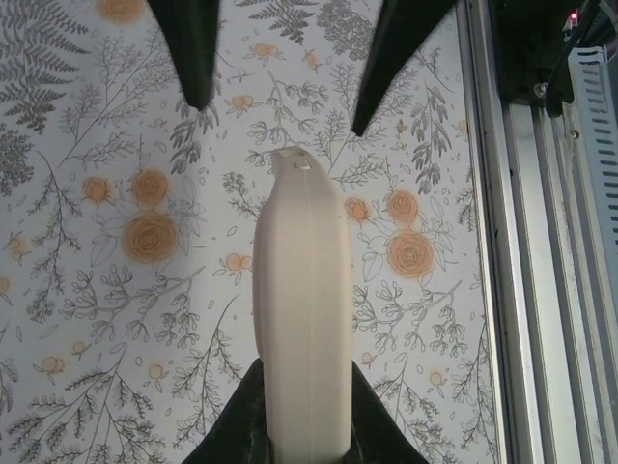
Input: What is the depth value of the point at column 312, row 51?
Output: I'd say 37.8 centimeters.
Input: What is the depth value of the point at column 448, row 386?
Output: I'd say 31.5 centimeters.
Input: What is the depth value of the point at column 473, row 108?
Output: I'd say 39.0 centimeters.
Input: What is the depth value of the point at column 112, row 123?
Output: I'd say 32.7 centimeters.
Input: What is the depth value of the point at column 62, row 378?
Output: I'd say 27.2 centimeters.
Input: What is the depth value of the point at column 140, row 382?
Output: I'd say 28.0 centimeters.
